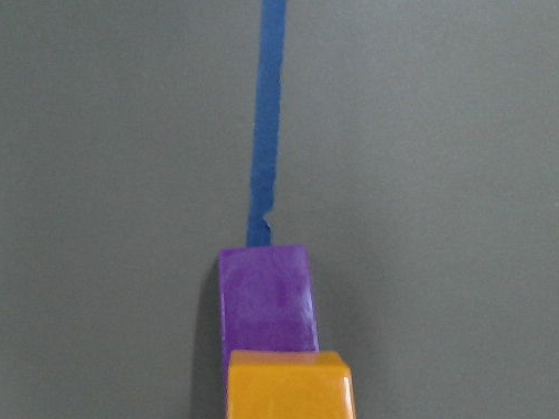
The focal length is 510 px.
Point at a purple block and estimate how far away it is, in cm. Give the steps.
Pixel: (265, 281)
Opposite edges: (222, 317), (313, 309)
Size in pixels = √((313 − 222)² + (317 − 309)²) = 91 px
True size ≈ 3.1 cm
Depth = focal length × true size ÷ size in pixels = 510 × 3.1 ÷ 91 = 17.4 cm
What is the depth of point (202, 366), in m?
0.196
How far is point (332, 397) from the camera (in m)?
0.126
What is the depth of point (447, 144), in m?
0.202
